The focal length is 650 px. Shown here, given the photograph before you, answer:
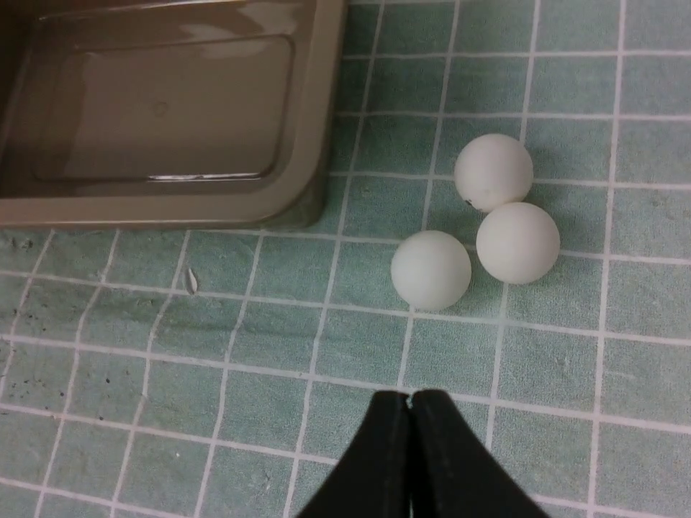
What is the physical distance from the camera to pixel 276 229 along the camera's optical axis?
0.40 meters

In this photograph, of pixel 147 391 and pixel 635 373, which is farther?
pixel 147 391

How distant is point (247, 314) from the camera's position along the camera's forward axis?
1.250ft

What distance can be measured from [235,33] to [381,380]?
259mm

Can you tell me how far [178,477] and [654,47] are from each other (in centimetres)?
35.6

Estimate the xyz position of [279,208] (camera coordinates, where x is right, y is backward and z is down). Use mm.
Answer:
(-29, -288, -22)

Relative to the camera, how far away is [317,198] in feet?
1.21

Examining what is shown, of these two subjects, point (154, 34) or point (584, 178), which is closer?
point (584, 178)

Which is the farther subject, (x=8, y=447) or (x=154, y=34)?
(x=154, y=34)

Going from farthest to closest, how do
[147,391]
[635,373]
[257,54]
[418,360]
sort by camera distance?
[257,54]
[147,391]
[418,360]
[635,373]

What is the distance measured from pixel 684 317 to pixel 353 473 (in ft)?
0.91

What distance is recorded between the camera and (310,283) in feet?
1.24

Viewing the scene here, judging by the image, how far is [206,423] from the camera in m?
0.37

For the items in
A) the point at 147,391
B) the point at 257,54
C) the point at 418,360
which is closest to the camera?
the point at 418,360

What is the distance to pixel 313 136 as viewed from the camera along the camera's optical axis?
0.973ft

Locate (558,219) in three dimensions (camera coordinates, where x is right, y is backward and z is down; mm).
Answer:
(114, -345, -21)

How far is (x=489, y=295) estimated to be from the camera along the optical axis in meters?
0.34

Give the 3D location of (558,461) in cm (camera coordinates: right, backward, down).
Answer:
(10.2, -30.4, 9.7)

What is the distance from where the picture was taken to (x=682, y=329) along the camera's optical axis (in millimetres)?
308

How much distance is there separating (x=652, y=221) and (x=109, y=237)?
0.33 meters

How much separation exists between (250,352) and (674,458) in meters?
0.22

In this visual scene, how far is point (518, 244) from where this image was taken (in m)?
0.31

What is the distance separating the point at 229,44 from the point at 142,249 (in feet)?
0.49
